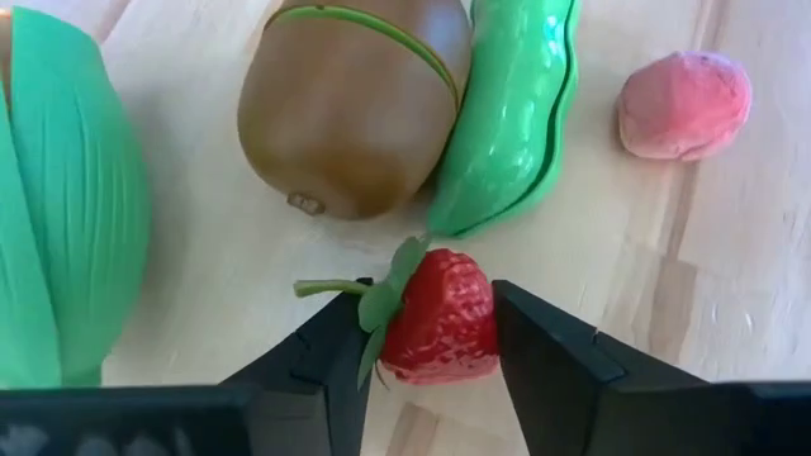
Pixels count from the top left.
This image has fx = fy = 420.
Query: Along the viewing direction, how far away is the green pea pod at <499, 170>, in centimeters? Number only.
Result: 9.9
Query: Give your best guess for how wide the red strawberry at <440, 348> is. Measure in centimeters. Number only.
Result: 2.4
Query: Could you work out the distance between the green pea pod at <499, 170> and the red strawberry at <440, 348>, in centimeters? Number only.
Result: 4.4
Query: Let me check the distance from the brown kiwi at <350, 100> to the stem at <306, 286>. Measure in centimeters. Number only.
Result: 5.2
Query: What depth does the camera see the red strawberry at <440, 348> at, in centimeters? Number only.
Result: 9.3
